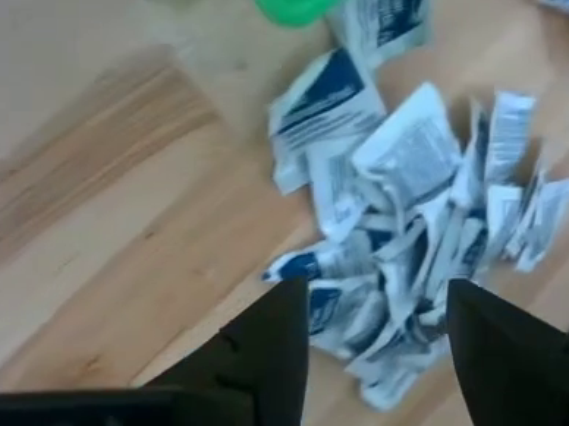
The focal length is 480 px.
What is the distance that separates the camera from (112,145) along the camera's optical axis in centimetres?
15.2

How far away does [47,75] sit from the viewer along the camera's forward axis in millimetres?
138

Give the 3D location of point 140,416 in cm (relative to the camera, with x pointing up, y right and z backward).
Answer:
(-1.5, -1.1, -3.7)

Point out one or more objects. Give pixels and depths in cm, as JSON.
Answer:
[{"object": "sachets", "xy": [411, 226], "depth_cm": 19.4}]

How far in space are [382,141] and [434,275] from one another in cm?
6.7

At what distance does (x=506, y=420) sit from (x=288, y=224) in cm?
12.3

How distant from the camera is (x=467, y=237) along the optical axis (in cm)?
20.6

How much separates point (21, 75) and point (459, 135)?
0.165 metres

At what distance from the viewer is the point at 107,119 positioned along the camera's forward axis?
0.487 feet

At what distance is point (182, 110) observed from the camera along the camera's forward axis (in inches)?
6.15

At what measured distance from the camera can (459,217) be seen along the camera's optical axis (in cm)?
20.3

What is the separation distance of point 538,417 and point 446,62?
0.161 metres

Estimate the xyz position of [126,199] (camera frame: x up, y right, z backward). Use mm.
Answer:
(4, -50, -160)

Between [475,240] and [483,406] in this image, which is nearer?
[483,406]

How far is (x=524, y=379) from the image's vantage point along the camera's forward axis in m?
0.068

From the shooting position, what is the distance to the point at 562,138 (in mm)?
239

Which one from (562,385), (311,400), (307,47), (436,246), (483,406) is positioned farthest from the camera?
(311,400)

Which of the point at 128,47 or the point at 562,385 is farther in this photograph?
the point at 128,47
